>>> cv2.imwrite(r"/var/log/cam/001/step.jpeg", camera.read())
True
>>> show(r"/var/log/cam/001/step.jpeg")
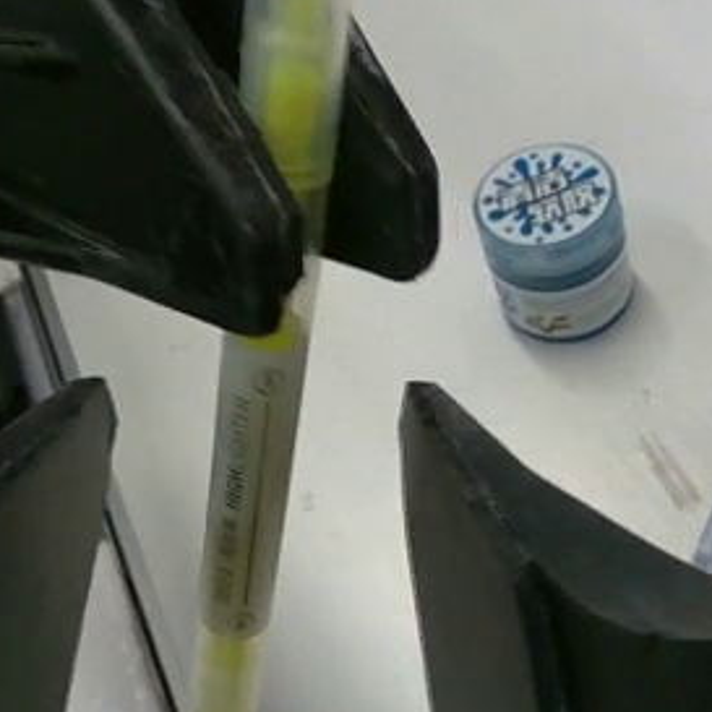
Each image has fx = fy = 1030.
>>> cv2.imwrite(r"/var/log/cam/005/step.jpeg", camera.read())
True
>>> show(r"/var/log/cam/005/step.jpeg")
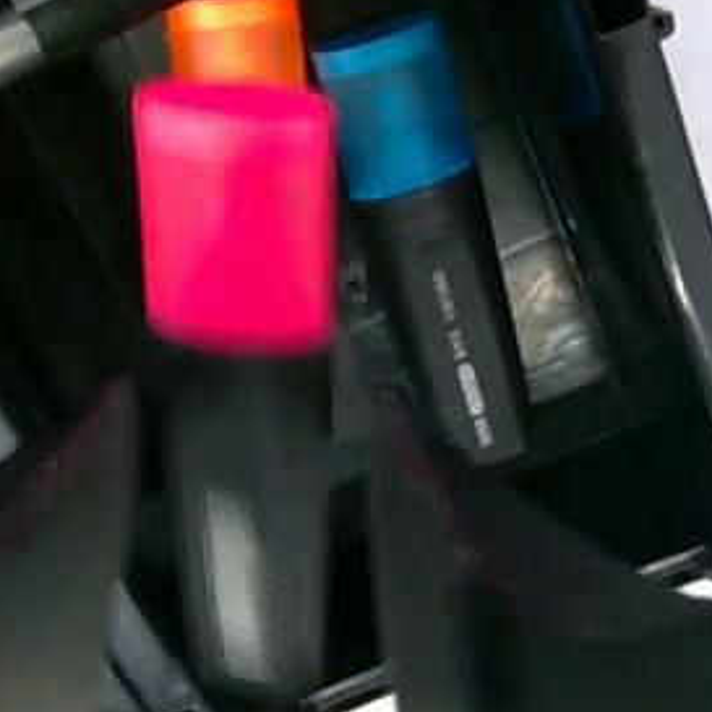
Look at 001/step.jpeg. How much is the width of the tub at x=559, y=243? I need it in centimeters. about 6.0 cm
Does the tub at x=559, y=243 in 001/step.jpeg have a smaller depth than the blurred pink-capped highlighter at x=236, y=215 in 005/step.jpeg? nope
